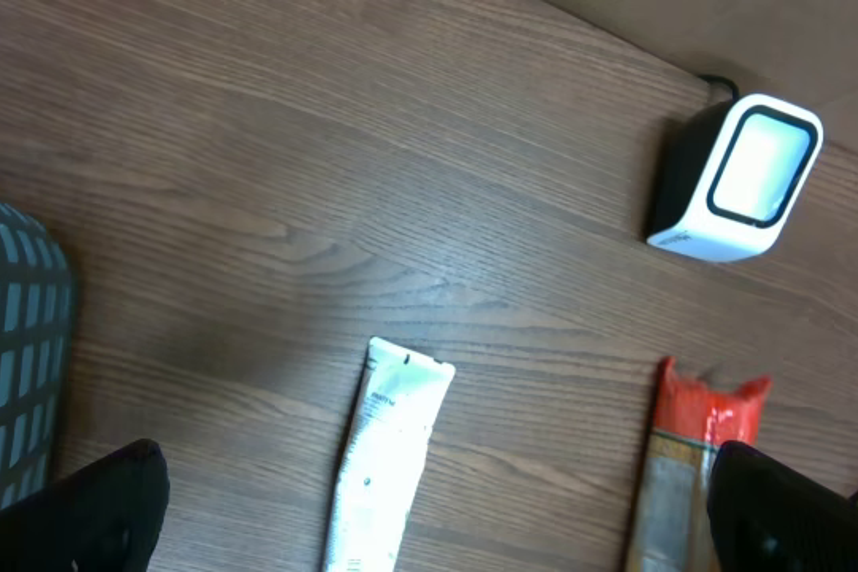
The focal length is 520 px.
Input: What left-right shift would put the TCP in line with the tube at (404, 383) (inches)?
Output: left 0.8
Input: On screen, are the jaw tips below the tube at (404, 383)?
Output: yes
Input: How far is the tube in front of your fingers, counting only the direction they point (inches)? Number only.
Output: 9.8
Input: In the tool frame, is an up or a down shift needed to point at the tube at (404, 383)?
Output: down
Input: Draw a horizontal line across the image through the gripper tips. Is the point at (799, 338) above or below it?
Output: above
